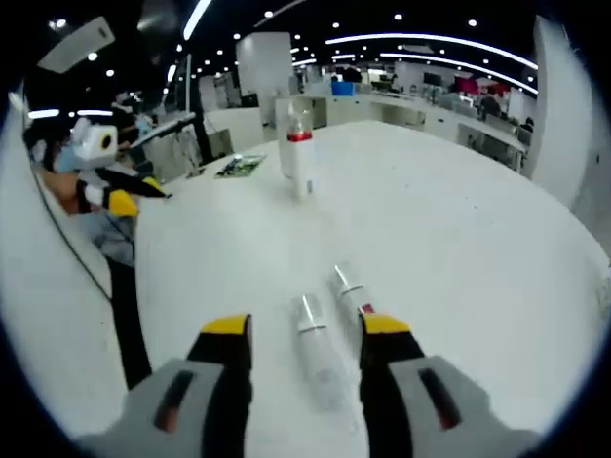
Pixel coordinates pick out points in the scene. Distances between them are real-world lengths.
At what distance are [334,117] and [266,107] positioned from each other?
6.765 ft

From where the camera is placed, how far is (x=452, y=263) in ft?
0.781

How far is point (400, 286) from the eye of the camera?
22.6cm

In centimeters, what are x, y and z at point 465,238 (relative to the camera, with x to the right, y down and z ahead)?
(27.2, 1.7, 27.0)

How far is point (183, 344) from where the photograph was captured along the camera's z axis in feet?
0.591

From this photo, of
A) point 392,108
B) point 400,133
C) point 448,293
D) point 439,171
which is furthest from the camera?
point 392,108

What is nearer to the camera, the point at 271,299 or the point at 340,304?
the point at 340,304

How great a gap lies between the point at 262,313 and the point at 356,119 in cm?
288.4

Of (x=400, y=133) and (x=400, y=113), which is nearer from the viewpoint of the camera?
(x=400, y=133)

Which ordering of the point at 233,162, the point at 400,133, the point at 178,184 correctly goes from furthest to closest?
1. the point at 400,133
2. the point at 233,162
3. the point at 178,184

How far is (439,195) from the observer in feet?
1.222

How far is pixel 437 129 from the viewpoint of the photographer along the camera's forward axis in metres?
1.639

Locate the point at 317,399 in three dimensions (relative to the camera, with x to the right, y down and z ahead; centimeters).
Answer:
(1.1, 15.7, 13.9)

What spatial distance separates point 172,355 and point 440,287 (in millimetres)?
339

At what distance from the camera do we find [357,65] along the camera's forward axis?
4474mm

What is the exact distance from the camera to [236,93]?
418.0 cm

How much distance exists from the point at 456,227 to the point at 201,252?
439 millimetres

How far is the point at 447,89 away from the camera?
333.7 cm

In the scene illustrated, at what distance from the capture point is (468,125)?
1414mm

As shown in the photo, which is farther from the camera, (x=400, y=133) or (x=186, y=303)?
(x=400, y=133)

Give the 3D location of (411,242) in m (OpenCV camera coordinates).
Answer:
(0.161, 0.021, 0.280)

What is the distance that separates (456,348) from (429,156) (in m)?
0.600

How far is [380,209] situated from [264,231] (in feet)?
0.677
